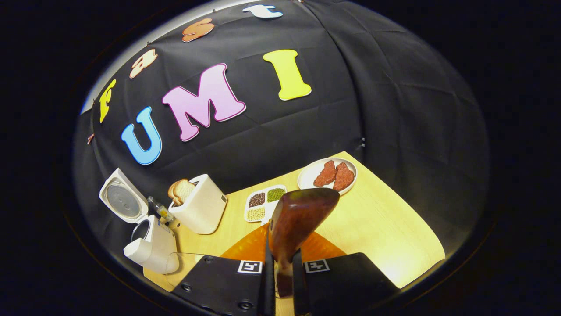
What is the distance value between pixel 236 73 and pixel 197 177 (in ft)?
1.78

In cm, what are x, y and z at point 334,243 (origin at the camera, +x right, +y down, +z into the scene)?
(12.1, 21.0, 25.1)

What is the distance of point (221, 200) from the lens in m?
0.52

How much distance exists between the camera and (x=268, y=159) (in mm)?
685

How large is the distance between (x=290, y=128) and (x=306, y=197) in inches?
24.17

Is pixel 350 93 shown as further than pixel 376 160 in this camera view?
No

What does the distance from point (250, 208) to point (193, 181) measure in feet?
0.83

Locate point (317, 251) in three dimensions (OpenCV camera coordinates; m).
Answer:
(0.027, 0.075, 0.082)

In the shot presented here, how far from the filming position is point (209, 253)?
31.3cm

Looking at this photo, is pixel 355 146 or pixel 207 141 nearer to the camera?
pixel 207 141

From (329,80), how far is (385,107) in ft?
1.09

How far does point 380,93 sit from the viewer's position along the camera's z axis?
49.4 cm

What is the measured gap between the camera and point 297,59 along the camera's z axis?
0.50 metres

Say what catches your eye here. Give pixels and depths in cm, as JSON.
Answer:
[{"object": "dark wooden spoon", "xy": [298, 219], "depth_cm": 6.3}]

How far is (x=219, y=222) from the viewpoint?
0.44m

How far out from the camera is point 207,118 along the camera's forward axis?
543 millimetres

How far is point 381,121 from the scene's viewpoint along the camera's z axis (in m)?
0.58

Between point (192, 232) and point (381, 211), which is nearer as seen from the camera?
point (381, 211)
